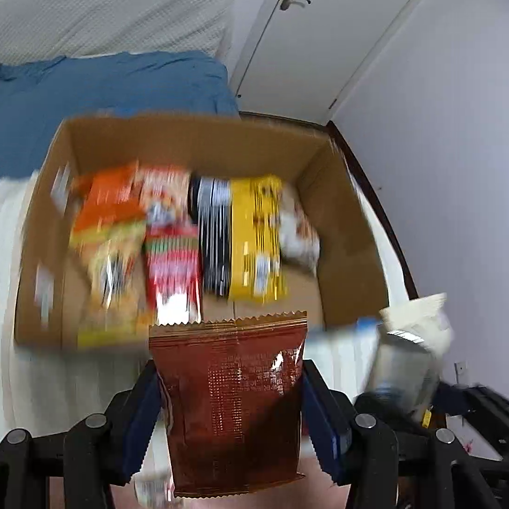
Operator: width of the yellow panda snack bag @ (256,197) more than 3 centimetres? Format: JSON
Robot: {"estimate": true}
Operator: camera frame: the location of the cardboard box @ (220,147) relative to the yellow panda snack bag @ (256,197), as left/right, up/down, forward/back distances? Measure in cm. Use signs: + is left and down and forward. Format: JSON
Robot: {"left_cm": 4.4, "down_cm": -6.4, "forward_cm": -1.3}
